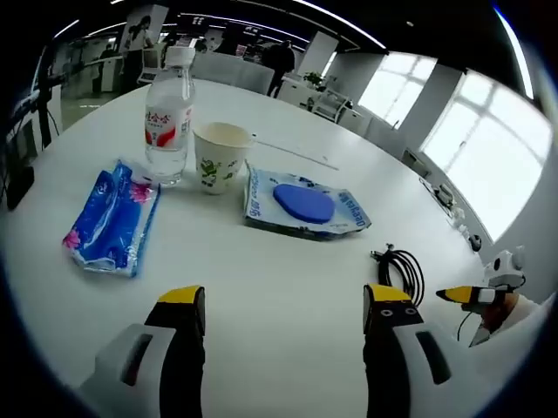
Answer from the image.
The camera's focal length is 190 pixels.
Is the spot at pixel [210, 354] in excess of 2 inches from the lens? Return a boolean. true
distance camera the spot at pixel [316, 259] about 0.231 meters
